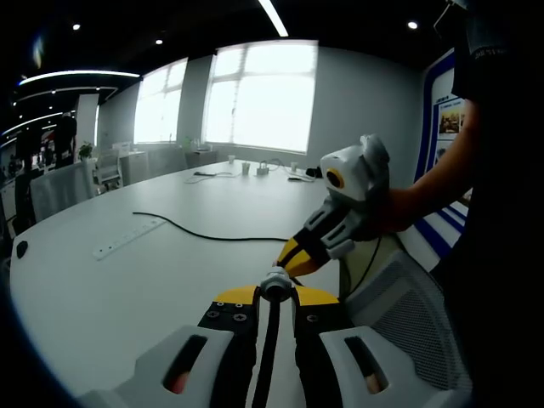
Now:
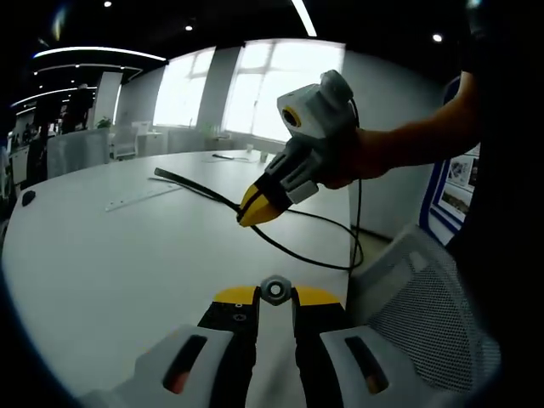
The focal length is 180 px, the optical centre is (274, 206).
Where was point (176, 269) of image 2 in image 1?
[175, 317]
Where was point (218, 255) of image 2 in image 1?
[210, 298]
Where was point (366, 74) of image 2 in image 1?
[342, 69]
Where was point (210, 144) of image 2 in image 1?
[192, 159]
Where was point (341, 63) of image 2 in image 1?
[315, 60]
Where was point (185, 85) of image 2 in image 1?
[161, 100]
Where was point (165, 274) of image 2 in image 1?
[166, 324]
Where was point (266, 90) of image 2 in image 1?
[242, 96]
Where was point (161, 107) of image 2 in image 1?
[140, 125]
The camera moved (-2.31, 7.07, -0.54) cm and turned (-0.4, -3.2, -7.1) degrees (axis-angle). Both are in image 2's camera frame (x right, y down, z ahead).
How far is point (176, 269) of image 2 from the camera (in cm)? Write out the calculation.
Same point in image 1: (175, 317)
Lens distortion: too large to triangulate
Depth ≈ 25.8 cm
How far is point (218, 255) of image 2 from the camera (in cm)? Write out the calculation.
Same point in image 1: (210, 298)
Lens distortion: too large to triangulate
Depth ≈ 32.1 cm
